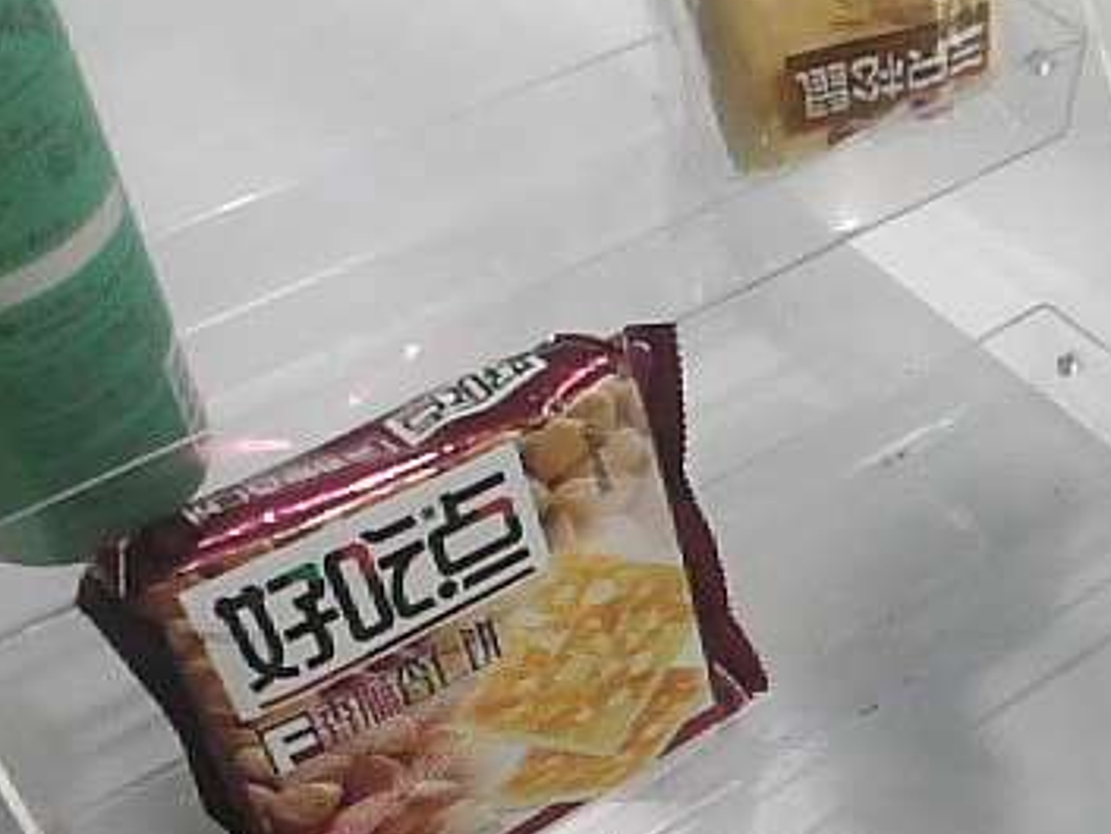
**Hey, how wide's the red cracker packet at column 439, row 646? (Unit: cm)**
About 13.5 cm.

**Find the real distance, not the image one, between the bread at column 838, row 39 and the red cracker packet at column 439, row 646. (Unit: cm)**
About 19.0 cm.

